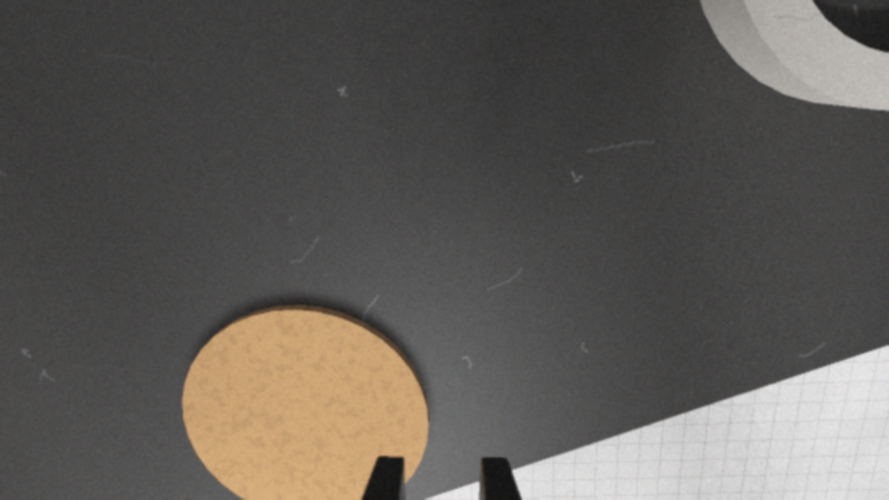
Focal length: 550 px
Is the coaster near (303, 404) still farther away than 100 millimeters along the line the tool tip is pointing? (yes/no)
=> no
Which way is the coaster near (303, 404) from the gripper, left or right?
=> left
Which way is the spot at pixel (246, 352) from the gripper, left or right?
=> left
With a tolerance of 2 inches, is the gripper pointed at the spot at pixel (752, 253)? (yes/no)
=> no
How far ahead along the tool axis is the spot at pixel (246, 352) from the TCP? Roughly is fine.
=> 6 centimeters
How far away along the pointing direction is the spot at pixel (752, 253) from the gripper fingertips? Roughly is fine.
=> 6 centimeters
